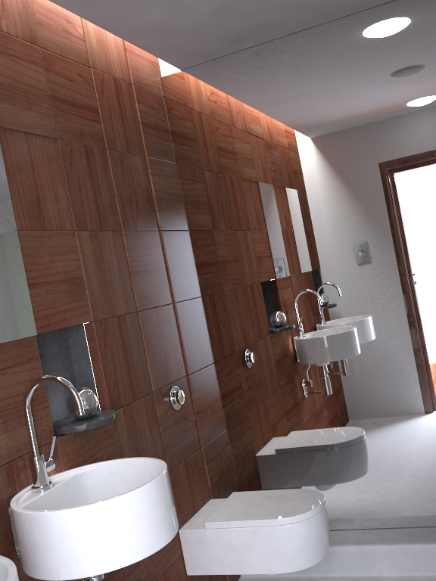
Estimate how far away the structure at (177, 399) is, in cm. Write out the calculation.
Edges: (177, 386), (175, 410)
Real size ≈ 9.8 cm
Size in pixels = √((177 − 175)² + (410 − 386)²) = 24 px
Focal length ≈ 670 px
Depth = focal length × real size / size in pixels = 670 × 9.8 / 24 = 273.6 cm
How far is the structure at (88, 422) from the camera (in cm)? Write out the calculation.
Edges: (54, 429), (116, 415)
Real size ≈ 20.5 cm
Size in pixels = √((116 − 54)² + (429 − 415)²) = 64 px
Depth = focal length × real size / size in pixels = 670 × 20.5 / 64 = 214.6 cm
